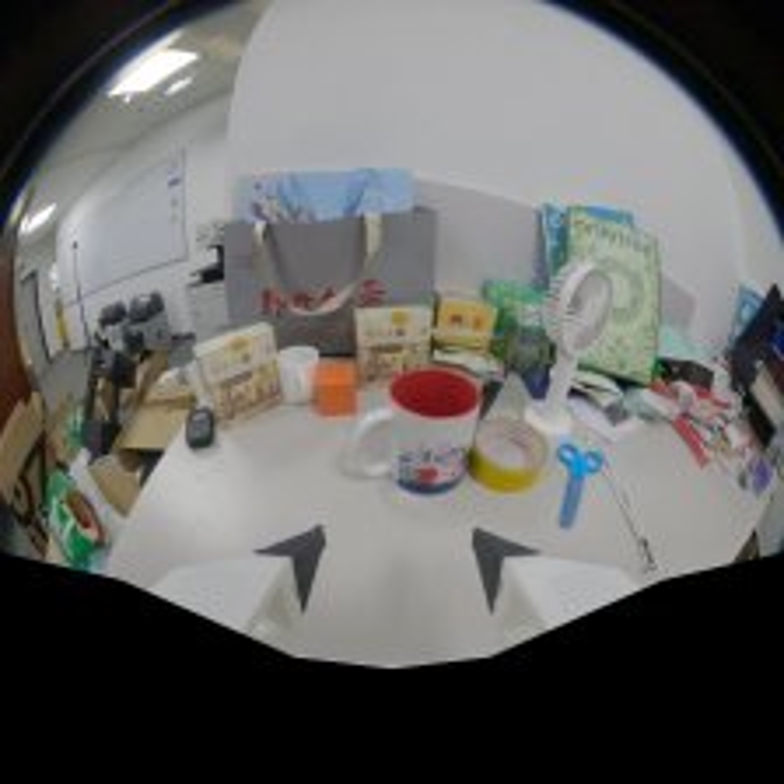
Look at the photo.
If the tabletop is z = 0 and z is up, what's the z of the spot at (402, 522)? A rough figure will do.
It's 0 cm up.
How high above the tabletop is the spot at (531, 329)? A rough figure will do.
Its height is 9 cm.
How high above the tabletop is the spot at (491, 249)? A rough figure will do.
It's 18 cm up.
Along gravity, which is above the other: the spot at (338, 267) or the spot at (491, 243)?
It's the spot at (491, 243).
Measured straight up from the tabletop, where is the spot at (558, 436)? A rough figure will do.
It's 0 cm up.
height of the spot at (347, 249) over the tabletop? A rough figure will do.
It's 19 cm up.
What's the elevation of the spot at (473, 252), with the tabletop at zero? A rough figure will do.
Its height is 17 cm.
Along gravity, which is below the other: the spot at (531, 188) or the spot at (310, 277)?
The spot at (310, 277) is lower.
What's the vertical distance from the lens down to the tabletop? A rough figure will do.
The camera is at 23 cm.
